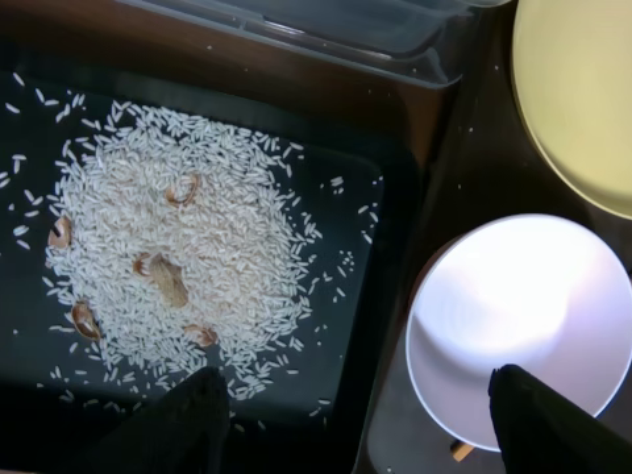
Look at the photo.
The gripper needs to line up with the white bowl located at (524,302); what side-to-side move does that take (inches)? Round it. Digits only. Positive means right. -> +4
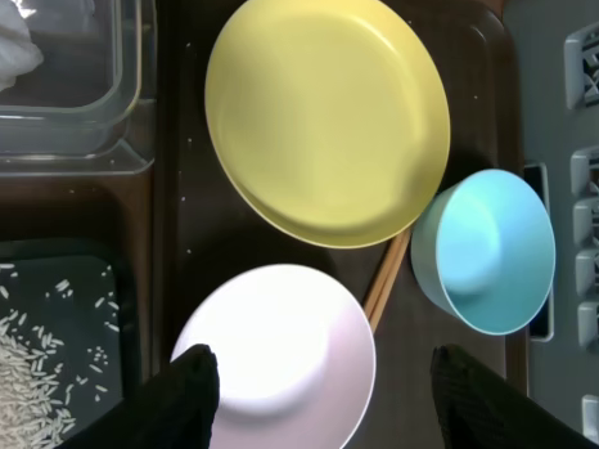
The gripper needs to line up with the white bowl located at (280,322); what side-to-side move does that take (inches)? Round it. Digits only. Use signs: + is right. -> -1
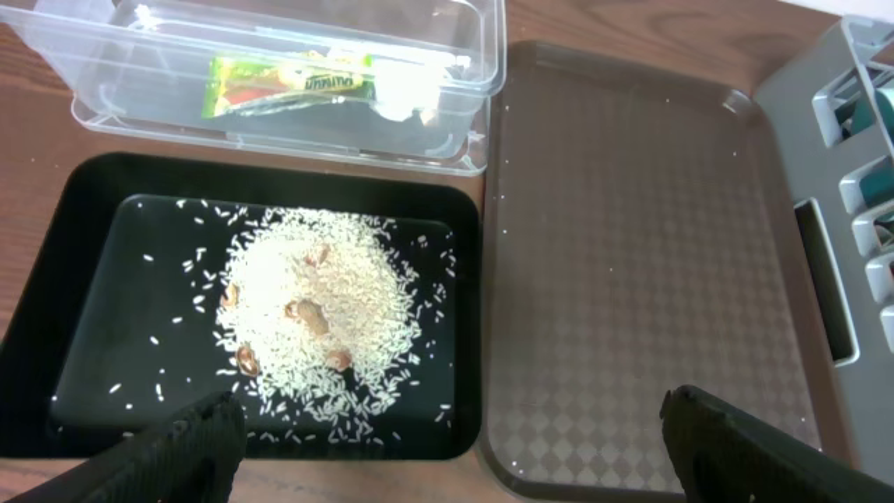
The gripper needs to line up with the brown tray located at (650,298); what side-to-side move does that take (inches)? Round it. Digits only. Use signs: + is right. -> +7
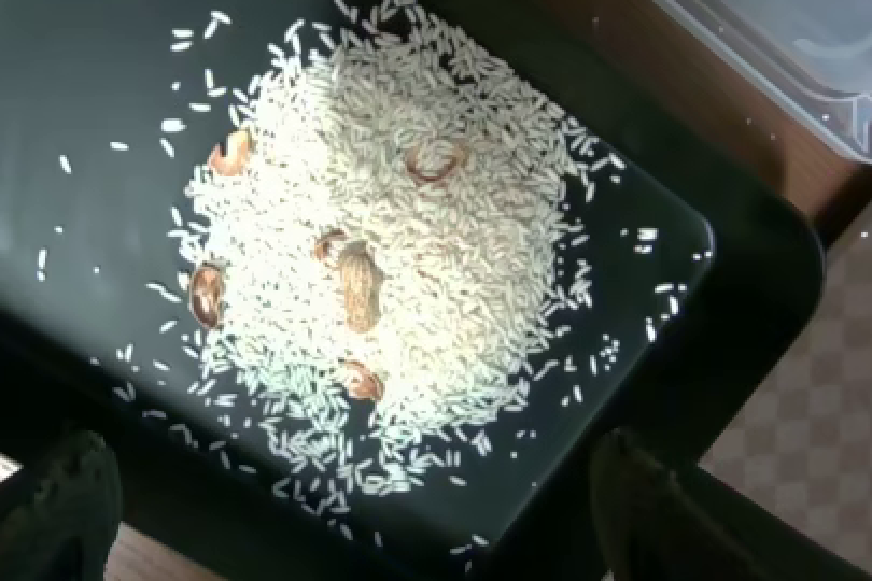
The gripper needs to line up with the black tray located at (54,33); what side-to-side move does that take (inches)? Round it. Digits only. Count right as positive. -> -4
